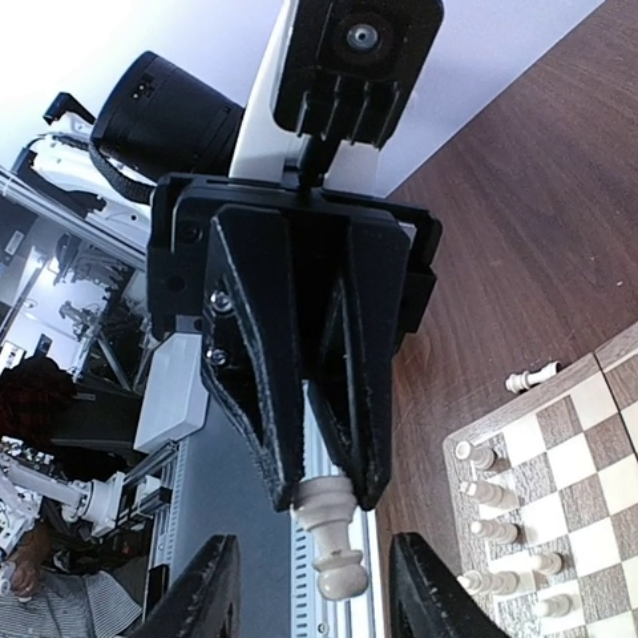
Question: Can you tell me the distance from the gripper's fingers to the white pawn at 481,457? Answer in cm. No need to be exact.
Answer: Around 25 cm, I'd say.

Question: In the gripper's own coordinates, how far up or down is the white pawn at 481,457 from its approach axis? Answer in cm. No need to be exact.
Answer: You'd move 13 cm down.

